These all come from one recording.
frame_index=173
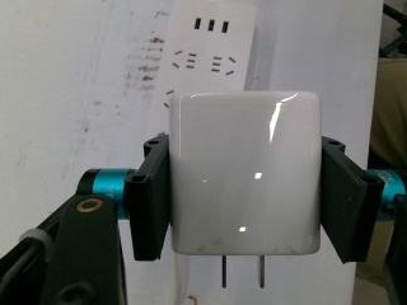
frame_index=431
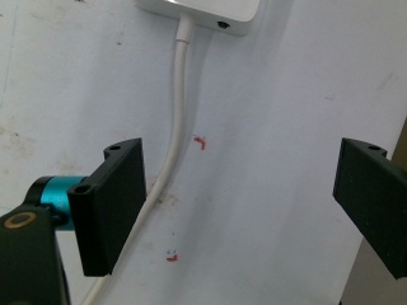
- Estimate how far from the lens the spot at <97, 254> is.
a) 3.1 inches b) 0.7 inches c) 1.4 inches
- a
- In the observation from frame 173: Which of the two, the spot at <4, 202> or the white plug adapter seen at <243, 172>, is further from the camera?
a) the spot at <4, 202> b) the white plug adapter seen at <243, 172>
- a
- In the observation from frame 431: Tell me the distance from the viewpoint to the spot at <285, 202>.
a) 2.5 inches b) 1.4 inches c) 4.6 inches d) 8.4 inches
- d
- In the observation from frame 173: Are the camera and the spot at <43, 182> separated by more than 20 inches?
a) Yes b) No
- b
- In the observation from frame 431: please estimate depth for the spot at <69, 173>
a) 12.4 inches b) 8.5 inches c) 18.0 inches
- b
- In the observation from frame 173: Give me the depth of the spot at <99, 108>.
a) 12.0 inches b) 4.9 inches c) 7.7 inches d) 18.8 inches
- a
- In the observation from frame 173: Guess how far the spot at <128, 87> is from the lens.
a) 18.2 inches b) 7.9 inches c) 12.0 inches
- c
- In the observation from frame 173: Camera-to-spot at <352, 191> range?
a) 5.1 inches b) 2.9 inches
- b
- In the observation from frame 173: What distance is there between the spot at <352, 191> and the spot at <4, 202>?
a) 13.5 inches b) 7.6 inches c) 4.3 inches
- a
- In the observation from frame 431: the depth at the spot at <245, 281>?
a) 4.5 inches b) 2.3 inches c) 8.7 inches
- c
